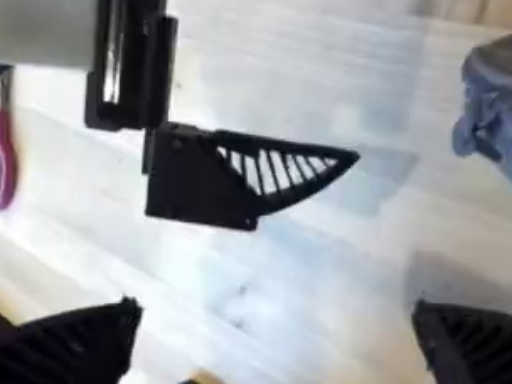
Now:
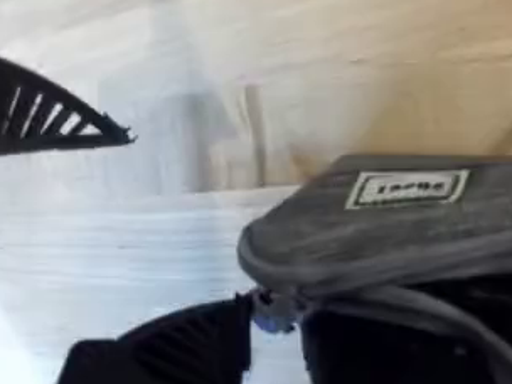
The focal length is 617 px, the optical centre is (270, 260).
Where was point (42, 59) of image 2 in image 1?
out of view
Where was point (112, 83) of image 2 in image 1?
out of view
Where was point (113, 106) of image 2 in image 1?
out of view
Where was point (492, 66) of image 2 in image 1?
out of view
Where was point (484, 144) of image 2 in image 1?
out of view
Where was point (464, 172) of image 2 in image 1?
out of view
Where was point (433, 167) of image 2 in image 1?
out of view
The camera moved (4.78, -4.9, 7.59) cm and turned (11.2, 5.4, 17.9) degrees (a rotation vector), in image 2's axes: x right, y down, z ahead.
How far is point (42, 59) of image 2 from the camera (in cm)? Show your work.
In image 1: out of view, so can't triangulate
Estimated depth: about 34.1 cm
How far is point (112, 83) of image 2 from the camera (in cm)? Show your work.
In image 1: out of view, so can't triangulate
Estimated depth: about 31.7 cm
